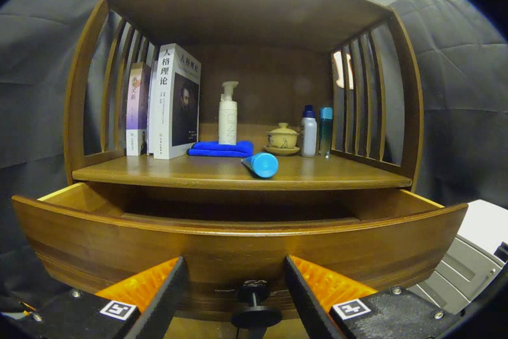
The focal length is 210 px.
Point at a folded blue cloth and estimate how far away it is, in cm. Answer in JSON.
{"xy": [219, 149], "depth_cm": 44.5}
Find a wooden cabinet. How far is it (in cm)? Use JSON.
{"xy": [80, 90], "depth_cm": 23.8}
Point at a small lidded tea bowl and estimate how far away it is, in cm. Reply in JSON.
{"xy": [283, 138], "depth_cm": 46.9}
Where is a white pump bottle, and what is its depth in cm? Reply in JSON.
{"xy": [228, 114], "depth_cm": 47.2}
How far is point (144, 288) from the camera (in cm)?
9.5
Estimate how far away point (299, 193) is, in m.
0.464
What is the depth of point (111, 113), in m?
0.368
